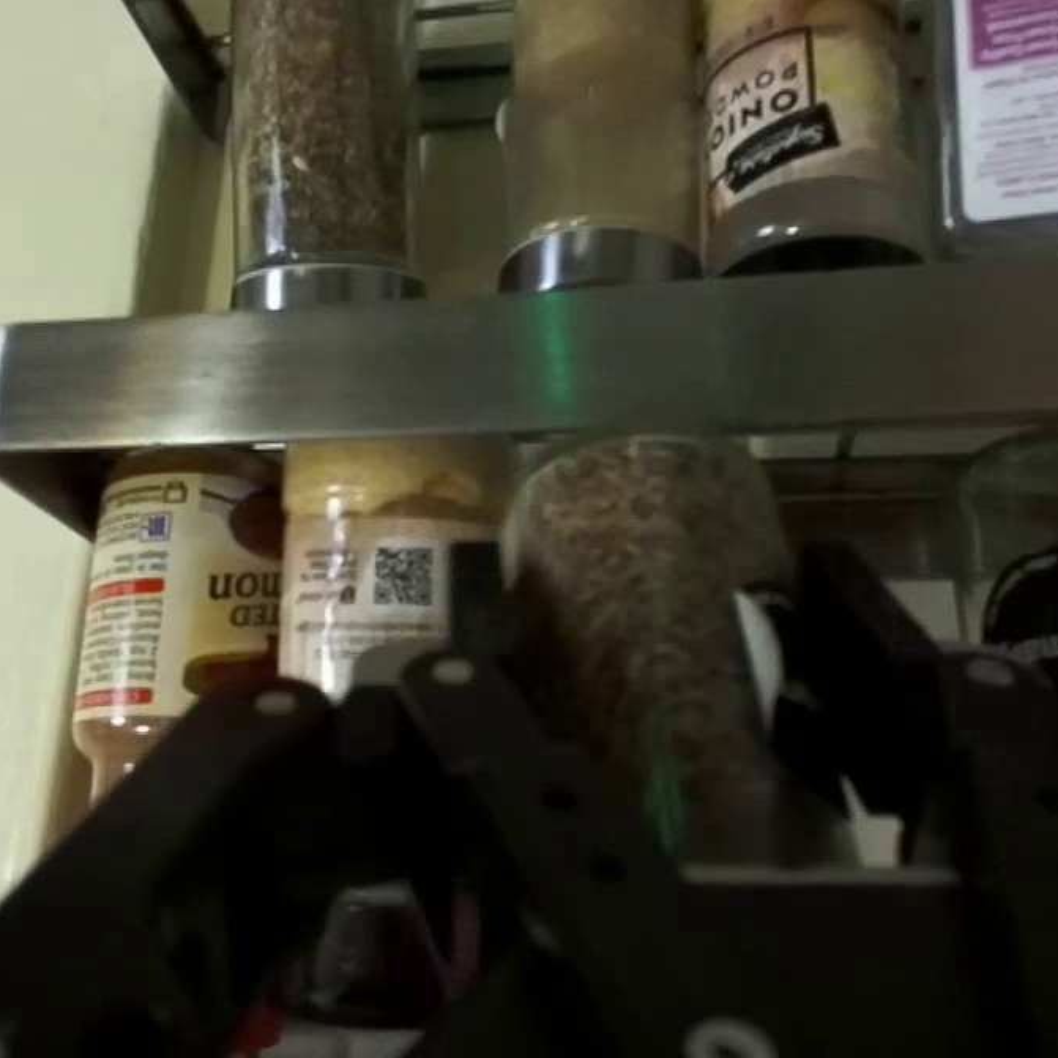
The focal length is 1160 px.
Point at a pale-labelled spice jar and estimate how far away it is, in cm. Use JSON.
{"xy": [604, 98], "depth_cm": 24.8}
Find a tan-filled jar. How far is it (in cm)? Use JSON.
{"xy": [191, 527], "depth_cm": 22.0}
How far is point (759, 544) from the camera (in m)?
0.161
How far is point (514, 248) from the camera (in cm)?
24.7
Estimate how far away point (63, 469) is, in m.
0.222
